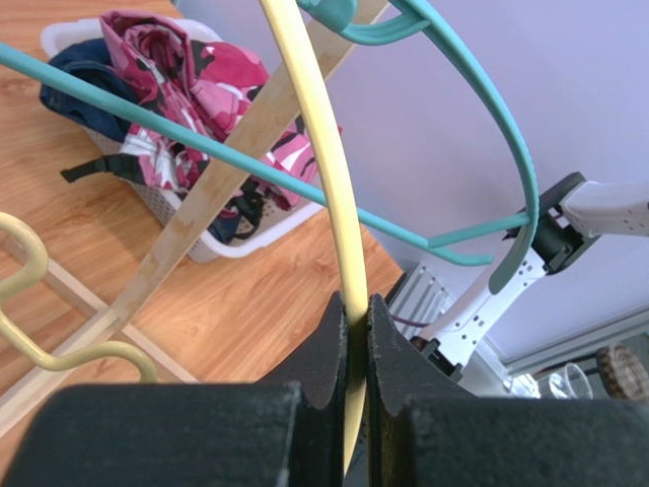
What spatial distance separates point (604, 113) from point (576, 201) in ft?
0.548

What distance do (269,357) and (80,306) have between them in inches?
9.14

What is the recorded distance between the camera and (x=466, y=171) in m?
0.736

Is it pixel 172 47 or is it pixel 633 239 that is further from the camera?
pixel 633 239

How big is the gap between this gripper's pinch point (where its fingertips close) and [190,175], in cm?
42.3

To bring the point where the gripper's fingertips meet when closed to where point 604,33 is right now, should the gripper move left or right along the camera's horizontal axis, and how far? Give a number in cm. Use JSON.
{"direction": "right", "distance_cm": 36.4}

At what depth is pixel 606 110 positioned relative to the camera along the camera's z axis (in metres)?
0.592

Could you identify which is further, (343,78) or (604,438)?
(343,78)

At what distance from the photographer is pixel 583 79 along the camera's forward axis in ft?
1.933

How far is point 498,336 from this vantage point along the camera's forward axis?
2.881ft

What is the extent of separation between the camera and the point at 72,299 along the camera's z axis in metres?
0.488

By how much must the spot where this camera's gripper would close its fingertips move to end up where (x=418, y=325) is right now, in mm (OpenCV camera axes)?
(150, 120, 592)

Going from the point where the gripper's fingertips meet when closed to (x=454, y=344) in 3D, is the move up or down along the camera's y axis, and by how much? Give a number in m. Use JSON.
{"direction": "down", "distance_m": 0.112}

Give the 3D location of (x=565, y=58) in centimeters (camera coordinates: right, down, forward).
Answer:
(34.0, -26.2, 59.0)

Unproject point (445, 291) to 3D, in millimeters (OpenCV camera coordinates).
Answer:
(256, 101, 904)

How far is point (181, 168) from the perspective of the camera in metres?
0.519

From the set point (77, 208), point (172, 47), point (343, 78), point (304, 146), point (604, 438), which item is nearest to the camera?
point (604, 438)

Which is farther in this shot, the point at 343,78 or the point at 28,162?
the point at 343,78

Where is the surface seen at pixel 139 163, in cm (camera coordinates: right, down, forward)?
(-19.1, -8.3, 47.1)

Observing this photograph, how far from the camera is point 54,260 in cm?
50.7

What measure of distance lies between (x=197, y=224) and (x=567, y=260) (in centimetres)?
49.0

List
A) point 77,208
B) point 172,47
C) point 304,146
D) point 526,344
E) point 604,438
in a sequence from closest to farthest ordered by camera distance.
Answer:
1. point 604,438
2. point 172,47
3. point 77,208
4. point 304,146
5. point 526,344

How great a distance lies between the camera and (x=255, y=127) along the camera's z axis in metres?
0.266

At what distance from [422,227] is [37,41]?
26.33 inches

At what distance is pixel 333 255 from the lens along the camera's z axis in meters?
0.766

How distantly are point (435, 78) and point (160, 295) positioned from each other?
51.8 centimetres

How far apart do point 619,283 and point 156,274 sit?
0.713m
